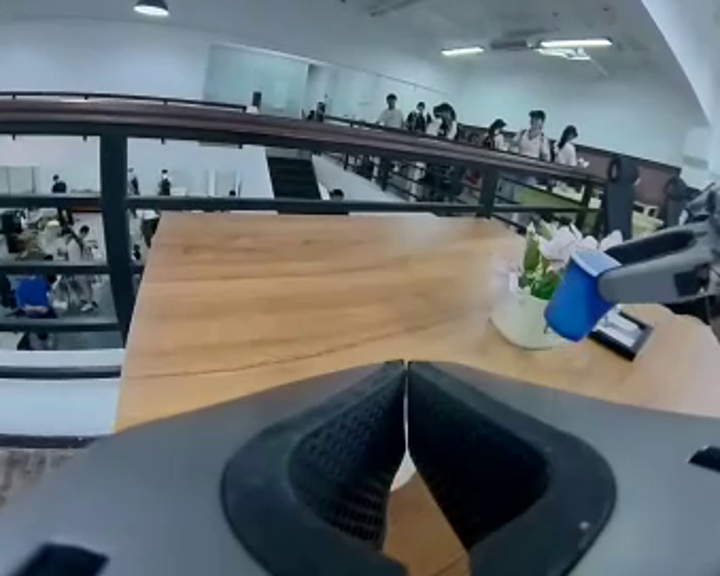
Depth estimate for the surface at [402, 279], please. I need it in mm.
588
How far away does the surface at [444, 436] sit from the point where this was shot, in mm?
95
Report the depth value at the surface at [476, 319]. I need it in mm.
500
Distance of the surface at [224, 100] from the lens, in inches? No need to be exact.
188
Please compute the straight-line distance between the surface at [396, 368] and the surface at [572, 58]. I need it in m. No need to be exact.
6.20
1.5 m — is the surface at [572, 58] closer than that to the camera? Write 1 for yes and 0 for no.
0
